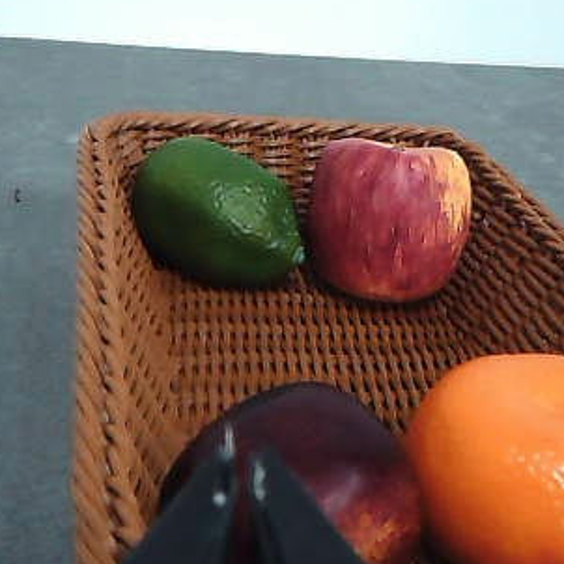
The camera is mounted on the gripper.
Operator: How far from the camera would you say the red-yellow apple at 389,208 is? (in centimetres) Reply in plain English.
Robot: The camera sees the red-yellow apple at 389,208 at a depth of 34 cm.
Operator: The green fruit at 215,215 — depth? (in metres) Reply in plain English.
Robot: The camera sees the green fruit at 215,215 at a depth of 0.35 m.
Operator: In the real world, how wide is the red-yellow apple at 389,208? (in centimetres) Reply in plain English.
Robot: The red-yellow apple at 389,208 is roughly 7 cm across.
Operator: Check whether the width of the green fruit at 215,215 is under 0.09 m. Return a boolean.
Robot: True
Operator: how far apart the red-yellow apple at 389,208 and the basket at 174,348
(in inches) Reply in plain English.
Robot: The red-yellow apple at 389,208 and the basket at 174,348 are 4 in apart.
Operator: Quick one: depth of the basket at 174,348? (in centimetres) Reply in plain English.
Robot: Measured from the camera, the basket at 174,348 is 34 cm away.
